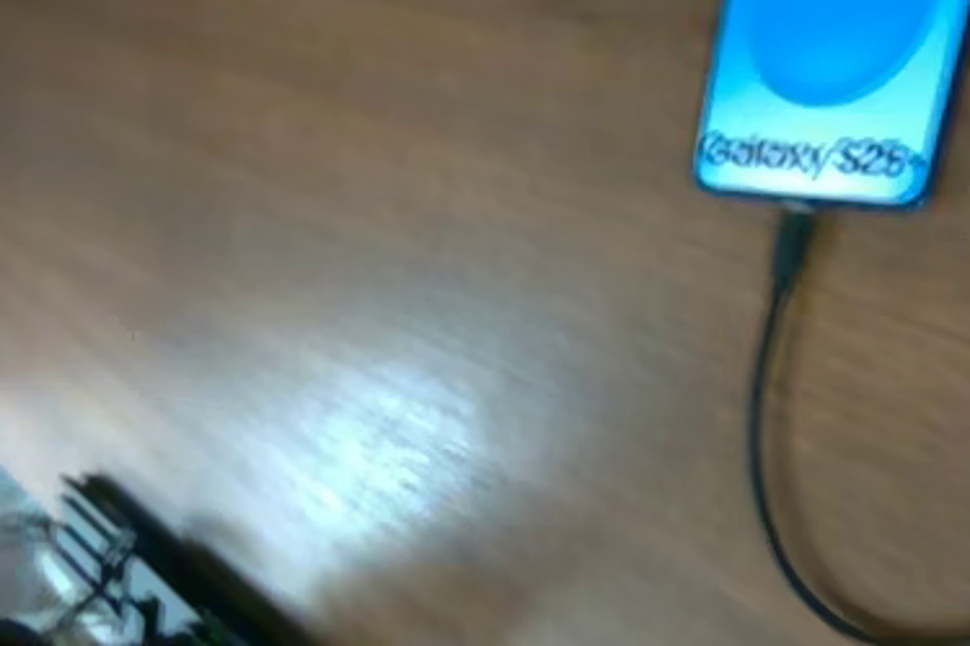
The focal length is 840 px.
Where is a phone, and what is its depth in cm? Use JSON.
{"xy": [831, 73], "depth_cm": 24.6}
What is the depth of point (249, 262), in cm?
43.6
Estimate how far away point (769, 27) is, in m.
0.257
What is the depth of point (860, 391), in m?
0.256
